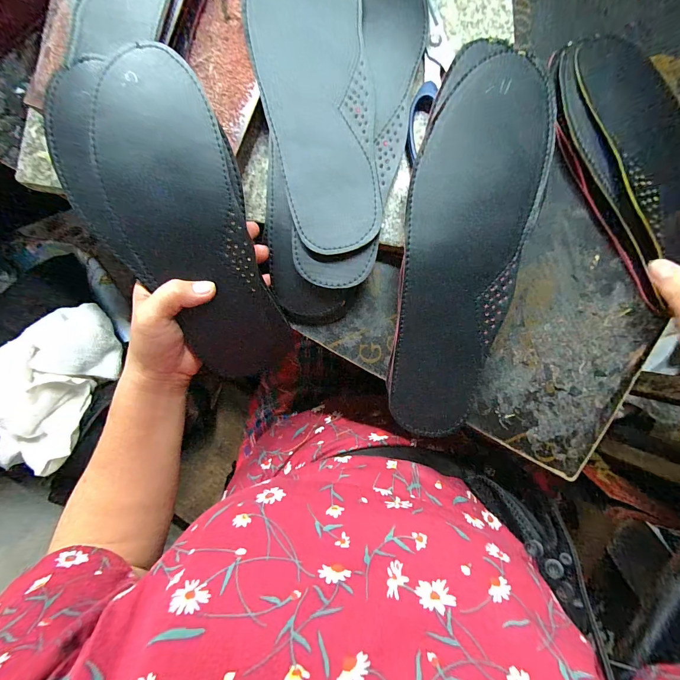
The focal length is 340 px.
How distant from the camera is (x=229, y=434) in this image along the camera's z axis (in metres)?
0.58

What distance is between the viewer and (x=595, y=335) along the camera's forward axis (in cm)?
28.1

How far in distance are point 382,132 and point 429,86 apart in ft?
0.17

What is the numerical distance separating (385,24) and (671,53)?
244 millimetres

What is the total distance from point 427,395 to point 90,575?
267 millimetres

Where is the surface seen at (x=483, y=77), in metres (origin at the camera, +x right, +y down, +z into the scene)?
(0.104, -0.190, 0.244)

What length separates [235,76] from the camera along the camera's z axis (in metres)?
0.26

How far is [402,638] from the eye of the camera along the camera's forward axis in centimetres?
17.7

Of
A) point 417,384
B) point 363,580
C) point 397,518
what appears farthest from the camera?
point 417,384

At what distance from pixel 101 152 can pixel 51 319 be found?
31.7 cm

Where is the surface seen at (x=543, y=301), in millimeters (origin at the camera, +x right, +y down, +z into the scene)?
(172, -32, 284)

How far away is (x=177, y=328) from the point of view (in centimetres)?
26.1

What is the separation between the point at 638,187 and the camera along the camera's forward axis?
256mm

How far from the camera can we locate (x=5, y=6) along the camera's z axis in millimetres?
296

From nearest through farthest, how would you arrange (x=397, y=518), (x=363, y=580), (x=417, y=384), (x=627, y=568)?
(x=363, y=580)
(x=397, y=518)
(x=417, y=384)
(x=627, y=568)

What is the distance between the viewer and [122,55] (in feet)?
0.75

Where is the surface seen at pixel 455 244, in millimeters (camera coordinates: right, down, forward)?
(88, -73, 258)

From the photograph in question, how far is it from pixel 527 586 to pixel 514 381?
0.471ft

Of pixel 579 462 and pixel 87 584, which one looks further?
pixel 579 462

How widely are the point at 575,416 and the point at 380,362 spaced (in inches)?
6.63

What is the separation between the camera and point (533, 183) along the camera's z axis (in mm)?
253

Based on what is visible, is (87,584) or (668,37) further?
(668,37)

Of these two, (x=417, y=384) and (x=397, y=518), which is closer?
(x=397, y=518)
